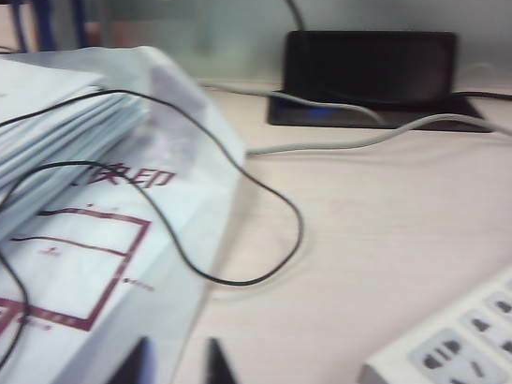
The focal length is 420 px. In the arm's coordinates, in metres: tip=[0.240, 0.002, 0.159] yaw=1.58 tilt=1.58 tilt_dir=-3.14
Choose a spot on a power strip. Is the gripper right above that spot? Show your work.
Power strip: pixel (457, 355)
Going straight down, the gripper lands: below the image
Gap right in the image ≈ 0.122 m
Gap up in the image ≈ 0.081 m
Image right, in the arm's axes = (cos(yaw), sin(yaw)) = (cos(1.58), sin(1.58)) = (-0.009, 1.000)
Image up, in the arm's axes = (-sin(yaw), cos(yaw)) = (-1.000, -0.009)
Move = gap right × image right + gap up × image up = 0.122 × (-0.009, 1.000) + 0.081 × (-1.000, -0.009) = (-0.082, 0.121) m
New position = tip + move = (0.240, 0.002) + (-0.082, 0.121) = (0.158, 0.123) m
Length of the move = √((-0.082)² + 0.121²) = 0.146 m
Lined up (within 0.02 m)? 0.146 ≥ 0.02, so no
